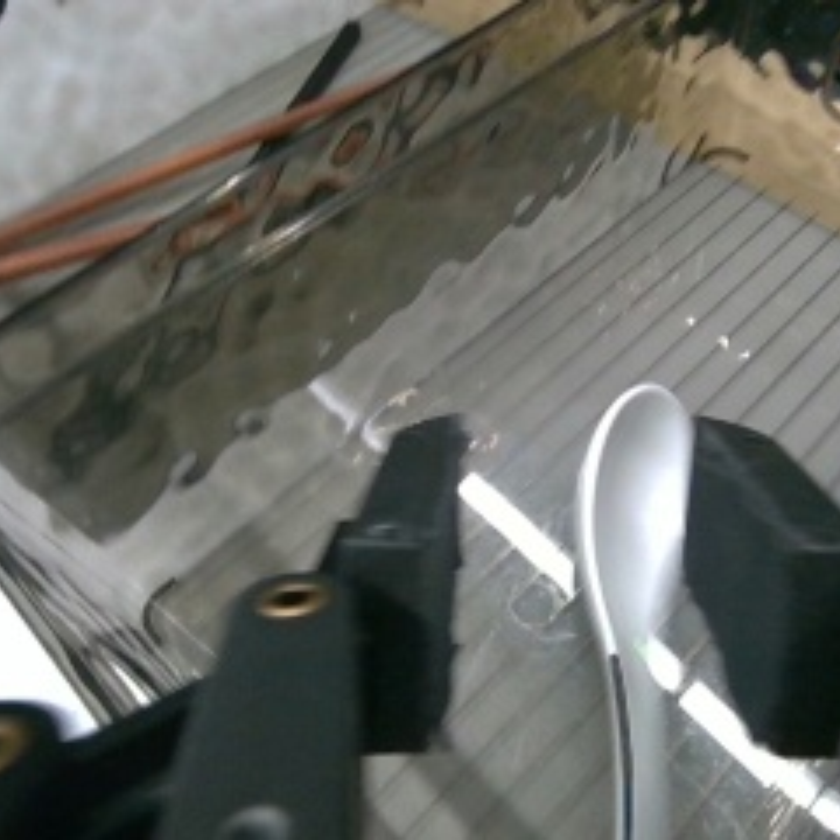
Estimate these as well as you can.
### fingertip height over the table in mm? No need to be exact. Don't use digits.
eighty-seven millimetres

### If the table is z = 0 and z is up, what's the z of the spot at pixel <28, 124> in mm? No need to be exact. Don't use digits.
twenty-seven millimetres

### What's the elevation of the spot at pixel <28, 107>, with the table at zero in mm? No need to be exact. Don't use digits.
thirty-two millimetres

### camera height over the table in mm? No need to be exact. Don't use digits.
one hundred eighty-four millimetres

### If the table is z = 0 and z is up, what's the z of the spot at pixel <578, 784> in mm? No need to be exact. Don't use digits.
zero millimetres

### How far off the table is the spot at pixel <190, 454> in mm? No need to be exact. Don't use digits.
thirty-four millimetres

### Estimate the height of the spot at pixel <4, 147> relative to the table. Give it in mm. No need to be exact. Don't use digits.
twenty-four millimetres

